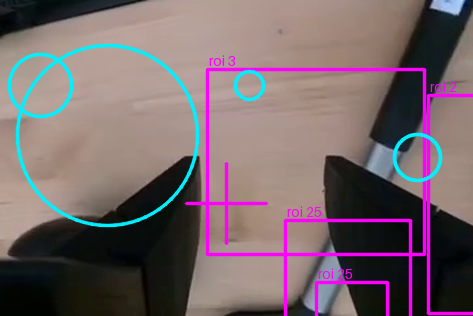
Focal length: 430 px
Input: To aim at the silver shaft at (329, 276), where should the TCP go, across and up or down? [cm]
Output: right 4.9 cm; down 12.0 cm
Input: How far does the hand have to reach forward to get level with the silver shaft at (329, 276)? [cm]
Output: 10.0 cm
